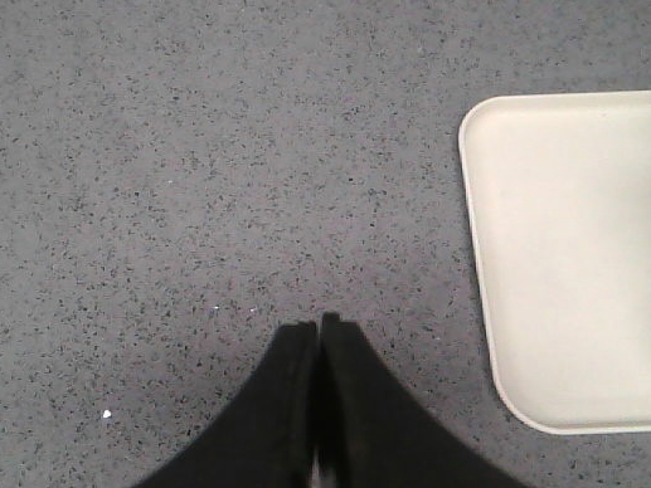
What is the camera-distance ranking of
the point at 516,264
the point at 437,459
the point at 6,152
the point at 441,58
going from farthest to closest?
the point at 441,58 → the point at 6,152 → the point at 516,264 → the point at 437,459

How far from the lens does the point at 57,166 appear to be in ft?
1.38

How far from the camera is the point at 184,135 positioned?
430mm

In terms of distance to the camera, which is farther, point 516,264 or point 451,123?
point 451,123

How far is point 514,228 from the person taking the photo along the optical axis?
404 mm

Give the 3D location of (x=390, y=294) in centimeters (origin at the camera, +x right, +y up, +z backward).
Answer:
(4.1, -3.2, -38.9)

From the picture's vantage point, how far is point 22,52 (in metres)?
0.46

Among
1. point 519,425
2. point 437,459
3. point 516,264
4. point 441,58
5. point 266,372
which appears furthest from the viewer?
point 441,58

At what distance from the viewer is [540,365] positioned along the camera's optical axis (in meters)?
0.37

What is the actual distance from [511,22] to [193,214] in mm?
280

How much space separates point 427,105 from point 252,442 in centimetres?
39.3

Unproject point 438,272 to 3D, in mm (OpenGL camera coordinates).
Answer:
(72, -18, -395)

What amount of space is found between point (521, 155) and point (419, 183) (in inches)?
2.88

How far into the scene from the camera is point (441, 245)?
40.1 centimetres

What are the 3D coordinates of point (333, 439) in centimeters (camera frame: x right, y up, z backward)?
(0.1, -2.9, -9.3)

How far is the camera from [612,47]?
1.508ft

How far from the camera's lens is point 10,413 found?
0.36 metres

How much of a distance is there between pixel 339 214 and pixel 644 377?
20.6 centimetres

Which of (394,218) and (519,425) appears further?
(394,218)

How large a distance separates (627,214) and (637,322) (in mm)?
72

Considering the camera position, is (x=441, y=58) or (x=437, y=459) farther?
(x=441, y=58)

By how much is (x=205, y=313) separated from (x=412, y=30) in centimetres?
26.1

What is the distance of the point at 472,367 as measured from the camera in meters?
0.37
